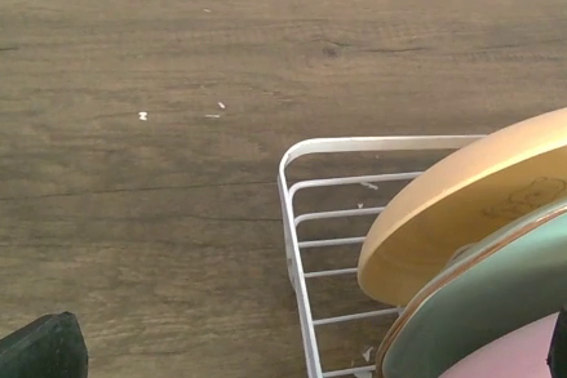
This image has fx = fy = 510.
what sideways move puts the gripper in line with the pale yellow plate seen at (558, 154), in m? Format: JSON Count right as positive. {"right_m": 0.090}
